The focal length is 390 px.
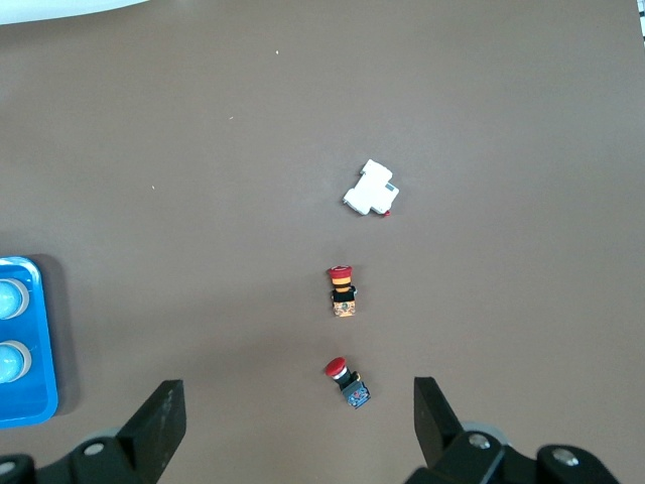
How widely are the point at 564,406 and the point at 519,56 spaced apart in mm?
598

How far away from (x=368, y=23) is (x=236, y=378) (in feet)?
2.023

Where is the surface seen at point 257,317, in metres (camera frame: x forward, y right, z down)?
(0.639, -0.110, 0.121)

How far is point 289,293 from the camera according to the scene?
2.098ft

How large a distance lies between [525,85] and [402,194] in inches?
10.72

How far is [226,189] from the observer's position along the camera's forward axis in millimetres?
627

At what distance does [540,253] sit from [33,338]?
84.4 centimetres

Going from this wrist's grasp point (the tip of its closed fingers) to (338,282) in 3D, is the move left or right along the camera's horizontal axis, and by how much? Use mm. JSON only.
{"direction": "right", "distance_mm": 32}

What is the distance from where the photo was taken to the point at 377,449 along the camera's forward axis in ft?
2.161

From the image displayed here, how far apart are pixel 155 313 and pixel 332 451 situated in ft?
1.227

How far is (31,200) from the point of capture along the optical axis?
0.615 meters

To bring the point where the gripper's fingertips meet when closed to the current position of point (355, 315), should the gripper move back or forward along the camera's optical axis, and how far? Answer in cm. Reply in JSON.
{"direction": "forward", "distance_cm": 48.2}

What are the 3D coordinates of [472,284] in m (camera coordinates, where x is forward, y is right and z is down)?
(0.651, 0.246, 0.069)

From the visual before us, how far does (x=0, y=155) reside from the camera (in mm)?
611

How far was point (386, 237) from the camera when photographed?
64.2cm

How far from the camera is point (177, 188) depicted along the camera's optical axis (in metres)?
0.624

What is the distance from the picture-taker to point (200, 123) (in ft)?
2.036

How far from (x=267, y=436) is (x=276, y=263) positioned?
0.291 meters

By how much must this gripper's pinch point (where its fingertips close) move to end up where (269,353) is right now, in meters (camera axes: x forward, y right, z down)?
(0.479, -0.080, 0.121)

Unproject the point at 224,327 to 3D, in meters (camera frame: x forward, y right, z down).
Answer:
(0.638, -0.165, 0.137)

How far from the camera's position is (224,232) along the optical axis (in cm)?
63.1

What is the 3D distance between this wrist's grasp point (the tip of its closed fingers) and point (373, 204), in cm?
46.5
